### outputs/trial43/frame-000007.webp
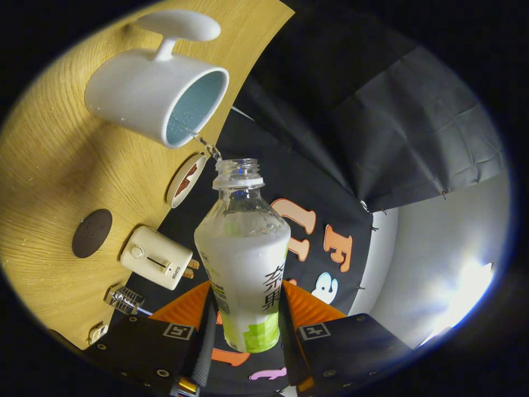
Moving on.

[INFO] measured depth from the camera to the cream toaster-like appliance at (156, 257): 30.3 cm
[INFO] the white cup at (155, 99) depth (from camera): 6.2 cm
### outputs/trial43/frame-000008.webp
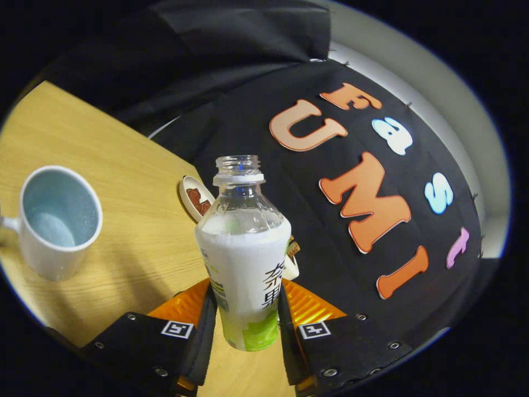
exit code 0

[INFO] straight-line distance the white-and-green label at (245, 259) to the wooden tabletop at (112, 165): 32.9 cm
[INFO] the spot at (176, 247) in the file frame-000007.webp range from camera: 34.3 cm
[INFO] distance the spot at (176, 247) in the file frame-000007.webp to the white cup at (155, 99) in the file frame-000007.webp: 35.9 cm
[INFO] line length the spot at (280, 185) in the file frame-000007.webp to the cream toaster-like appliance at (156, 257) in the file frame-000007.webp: 71.8 cm
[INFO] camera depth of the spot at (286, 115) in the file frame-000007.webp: 91.3 cm
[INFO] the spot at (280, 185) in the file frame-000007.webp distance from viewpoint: 91.9 cm
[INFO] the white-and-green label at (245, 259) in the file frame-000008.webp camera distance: 8.3 cm
